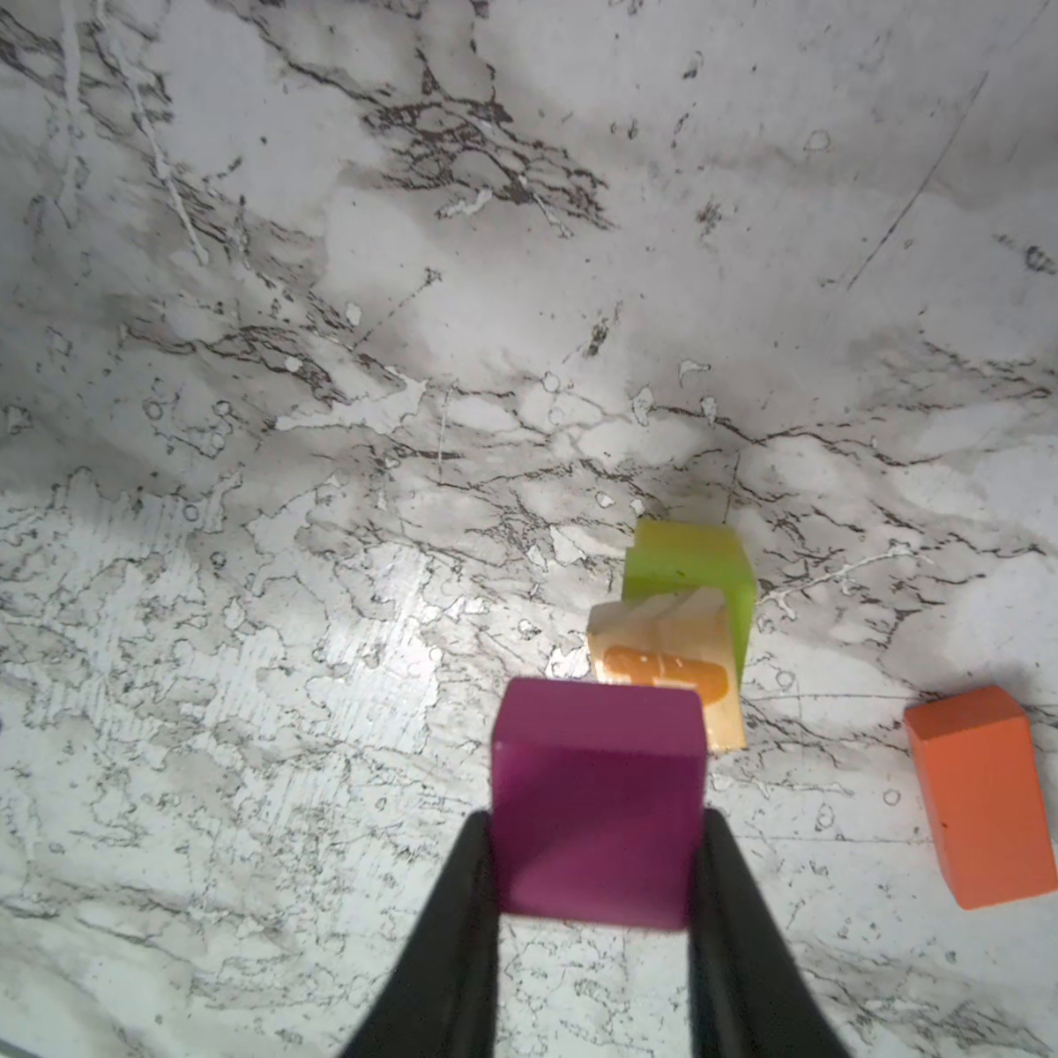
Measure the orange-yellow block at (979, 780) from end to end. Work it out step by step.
Real span ≈ 6.2 cm
Edge pixels: (959, 695), (1008, 901)
Apparent span = √((1008 − 959)² + (901 − 695)²) = 212 px
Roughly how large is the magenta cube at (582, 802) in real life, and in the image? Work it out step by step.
Real span ≈ 3.0 cm
Edge pixels: (492, 796), (702, 811)
Apparent span = √((702 − 492)² + (811 − 796)²) = 211 px
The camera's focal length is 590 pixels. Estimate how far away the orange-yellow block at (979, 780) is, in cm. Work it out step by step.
Depth = focal length × real span / apparent span = 590 × 6.2 / 212 = 17.3 cm
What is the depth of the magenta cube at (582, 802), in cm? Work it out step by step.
Depth = focal length × real span / apparent span = 590 × 3.0 / 211 = 8.4 cm
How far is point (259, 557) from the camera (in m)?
0.189
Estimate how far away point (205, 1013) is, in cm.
24.0
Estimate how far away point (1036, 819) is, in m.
0.174
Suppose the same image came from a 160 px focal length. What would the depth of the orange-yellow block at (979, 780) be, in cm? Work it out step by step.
Depth = focal length × real span / apparent span = 160 × 6.2 / 212 = 4.7 cm
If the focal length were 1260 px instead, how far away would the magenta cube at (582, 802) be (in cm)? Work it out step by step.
Depth = focal length × real span / apparent span = 1260 × 3.0 / 211 = 17.9 cm
